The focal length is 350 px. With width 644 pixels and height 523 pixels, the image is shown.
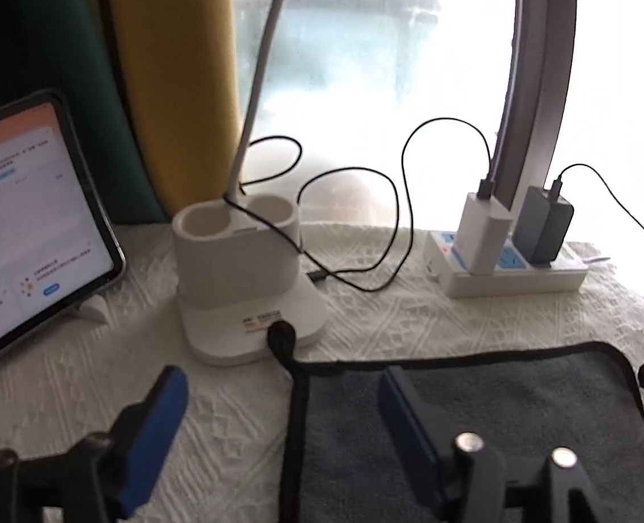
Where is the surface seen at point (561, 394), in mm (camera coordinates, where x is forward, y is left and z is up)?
(202, -185, -94)

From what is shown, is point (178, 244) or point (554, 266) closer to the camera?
point (178, 244)

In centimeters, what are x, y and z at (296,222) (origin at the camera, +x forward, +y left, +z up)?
(24.4, 1.8, 2.8)

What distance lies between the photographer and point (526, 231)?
30.5 centimetres

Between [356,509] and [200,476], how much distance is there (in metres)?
0.086

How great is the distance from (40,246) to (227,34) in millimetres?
222

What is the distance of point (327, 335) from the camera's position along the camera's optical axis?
0.249 metres

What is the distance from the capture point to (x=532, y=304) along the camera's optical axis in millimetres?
292

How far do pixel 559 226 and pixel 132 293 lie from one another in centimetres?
39.7

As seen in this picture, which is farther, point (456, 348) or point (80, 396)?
point (456, 348)

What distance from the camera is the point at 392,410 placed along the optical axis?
0.099 metres

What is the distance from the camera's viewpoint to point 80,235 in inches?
8.98

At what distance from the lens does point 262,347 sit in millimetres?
221

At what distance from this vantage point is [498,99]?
1.397ft

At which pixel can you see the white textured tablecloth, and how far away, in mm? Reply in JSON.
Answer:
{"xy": [226, 419], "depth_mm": 185}

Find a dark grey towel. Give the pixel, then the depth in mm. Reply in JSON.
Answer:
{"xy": [509, 430], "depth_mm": 181}

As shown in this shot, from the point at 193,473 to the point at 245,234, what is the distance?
15.1cm

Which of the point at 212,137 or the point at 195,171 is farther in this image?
the point at 195,171

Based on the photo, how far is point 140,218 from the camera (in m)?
0.319
